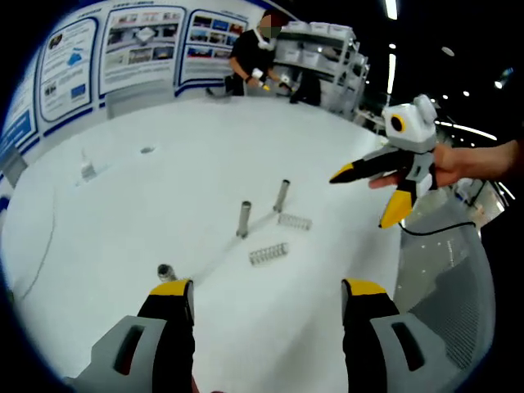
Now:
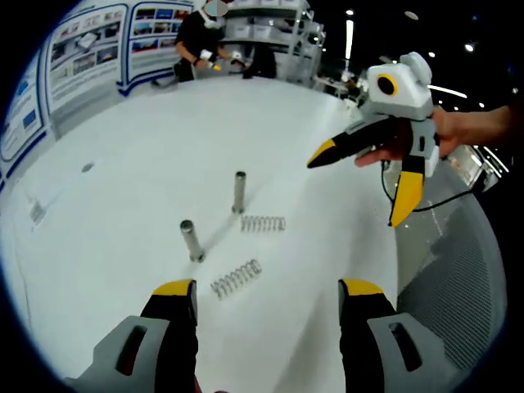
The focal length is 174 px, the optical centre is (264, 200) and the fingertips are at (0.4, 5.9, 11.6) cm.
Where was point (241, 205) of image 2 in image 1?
[281, 206]
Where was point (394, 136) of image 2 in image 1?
[403, 166]
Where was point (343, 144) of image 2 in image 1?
[359, 168]
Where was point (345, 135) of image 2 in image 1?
[362, 161]
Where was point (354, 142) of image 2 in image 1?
[369, 168]
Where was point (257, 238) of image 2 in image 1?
[288, 231]
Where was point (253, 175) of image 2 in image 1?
[292, 186]
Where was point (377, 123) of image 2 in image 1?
[388, 154]
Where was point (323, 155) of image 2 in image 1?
[343, 175]
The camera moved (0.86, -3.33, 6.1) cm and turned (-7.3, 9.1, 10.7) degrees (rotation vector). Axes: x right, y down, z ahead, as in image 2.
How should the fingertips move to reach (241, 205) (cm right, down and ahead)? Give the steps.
Match in image 1: (281, 206)
Lens distortion: small
With the camera's turn undone = (281, 206) rotated by (7.3, -9.1, -10.7) degrees = (252, 183)
Disparity in y = 183 − 205 = -22 px
Pixels from centre = 183 − 200 = -17 px
Depth = (focal length × move down − pixels from centre × move ahead) / disparity = (174 × (-3.33) − (-17) × 6.1) / (-22) = (-579.42 − (-103.7)) / (-22) = -475.72 / (-22) = 21.6 cm
Right of the camera = (x − centre x) × depth / focal length = (241 − 264) × 21.6 / 174 = -2.9 cm
Down from the camera = (y − centre y) × depth / focal length = (205 − 200) × 21.6 / 174 = 0.6 cm
From the fingertips = (right, down, depth) − fingertips = (-2.9, 0.6, 21.6) − (0.4, 5.9, 11.6) = (-3.3, -5.3, 10.0) cm
If I closed now, would that point be between the fingertips? no
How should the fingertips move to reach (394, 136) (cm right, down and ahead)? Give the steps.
Match in image 1: (403, 166)
Lens distortion: too large to triangulate
Depth ≈ 16.1 cm
Right of the camera ≈ 16.0 cm
Down from the camera ≈ -7.9 cm
From the fingertips = (right, down, depth) − fingertips = (16.0, -7.9, 16.1) − (0.4, 5.9, 11.6) = (15.6, -13.8, 4.5) cm
If I closed now, would that point be between the fingertips? no
